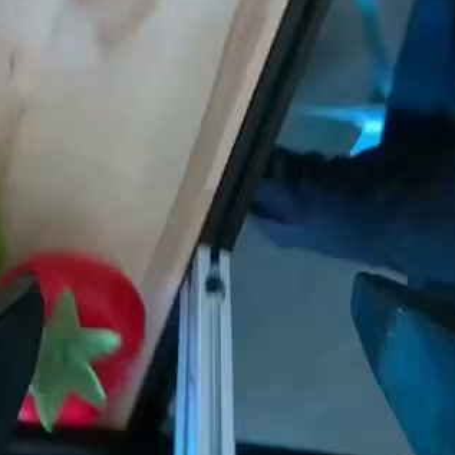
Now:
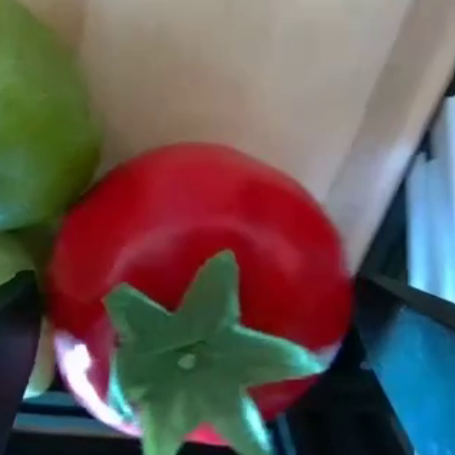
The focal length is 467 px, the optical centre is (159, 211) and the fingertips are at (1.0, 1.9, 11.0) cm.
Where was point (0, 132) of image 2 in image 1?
out of view
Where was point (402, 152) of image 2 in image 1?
[175, 279]
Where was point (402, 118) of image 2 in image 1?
[175, 256]
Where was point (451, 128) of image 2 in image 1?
[198, 263]
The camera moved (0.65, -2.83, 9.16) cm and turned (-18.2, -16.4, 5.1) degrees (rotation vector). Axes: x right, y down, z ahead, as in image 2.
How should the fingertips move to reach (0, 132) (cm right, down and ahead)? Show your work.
Same point in image 1: out of view, so can't triangulate
Depth by eye ≈ 9.4 cm
Right of the camera = (x − centre x) × depth / focal length = (0 − 159) × 9.4 / 467 = -3.2 cm
Down from the camera = (y − centre y) × depth / focal length = (132 − 211) × 9.4 / 467 = -1.6 cm
Offset = (right, down, depth) − fingertips = (-3.2, -1.6, 9.4) − (1.0, 1.9, 11.0) = (-4.2, -3.5, -1.6) cm
Would closing now pinch that exact spot? no
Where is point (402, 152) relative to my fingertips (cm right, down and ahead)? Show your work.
Same point in image 1: (175, 279)
Lens distortion: small
With the camera's turn undone = (175, 279) rotated by (18.2, 16.4, -5.1) degrees = (315, 120)
Shift in x = 315 − 402 = -87 px
Pixels from centre = 315 − 159 = 156 px
Depth = (focal length × move right − pixels from centre × move ahead) / shift = (467 × 0.65 − 156 × 9.16) / (-87) = (303.55 − 1428.96) / (-87) = -1125.41 / (-87) = 12.9 cm
Right of the camera = (x − centre x) × depth / focal length = (402 − 159) × 12.9 / 467 = 6.7 cm
Down from the camera = (y − centre y) × depth / focal length = (152 − 211) × 12.9 / 467 = -1.6 cm
Offset = (right, down, depth) − fingertips = (6.7, -1.6, 12.9) − (1.0, 1.9, 11.0) = (5.7, -3.5, 1.9) cm
Would closing now pinch that exact spot? no
